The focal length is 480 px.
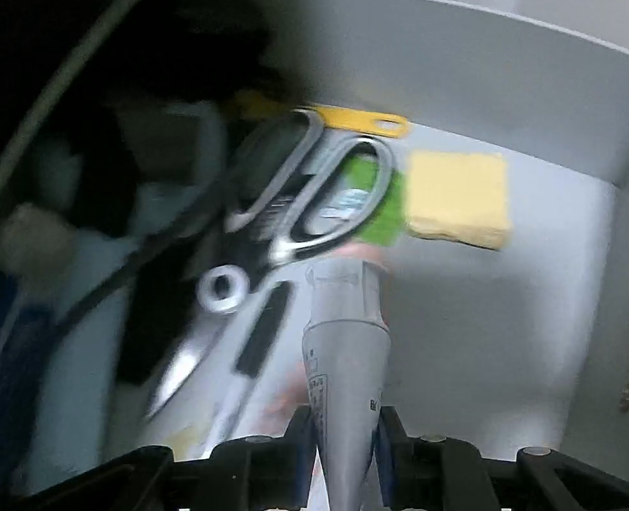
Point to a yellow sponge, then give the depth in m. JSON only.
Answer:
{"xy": [459, 200], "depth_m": 0.226}

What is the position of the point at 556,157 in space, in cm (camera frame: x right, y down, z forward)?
(12.9, -5.6, 23.2)

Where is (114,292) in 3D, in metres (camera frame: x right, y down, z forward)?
(-0.096, 0.016, 0.214)

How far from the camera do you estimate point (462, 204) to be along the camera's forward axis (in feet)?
0.74

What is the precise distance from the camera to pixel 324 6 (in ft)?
0.69

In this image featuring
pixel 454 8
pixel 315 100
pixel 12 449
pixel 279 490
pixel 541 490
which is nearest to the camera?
pixel 541 490

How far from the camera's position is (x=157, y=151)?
20.9 centimetres

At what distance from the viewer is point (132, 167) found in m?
0.20

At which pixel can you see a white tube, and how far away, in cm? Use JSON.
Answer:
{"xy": [345, 372], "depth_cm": 13.1}

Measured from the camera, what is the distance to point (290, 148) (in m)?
0.27

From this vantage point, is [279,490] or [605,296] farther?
[605,296]

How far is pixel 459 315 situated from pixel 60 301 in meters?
0.20

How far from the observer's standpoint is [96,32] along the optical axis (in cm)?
16.2

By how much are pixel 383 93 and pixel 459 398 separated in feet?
0.55

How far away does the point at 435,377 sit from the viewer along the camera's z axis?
209 mm

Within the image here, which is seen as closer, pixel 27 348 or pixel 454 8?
pixel 454 8

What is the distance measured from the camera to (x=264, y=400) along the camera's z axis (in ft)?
0.72

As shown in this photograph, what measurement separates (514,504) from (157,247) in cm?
18.7

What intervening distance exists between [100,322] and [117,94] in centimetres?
11.0
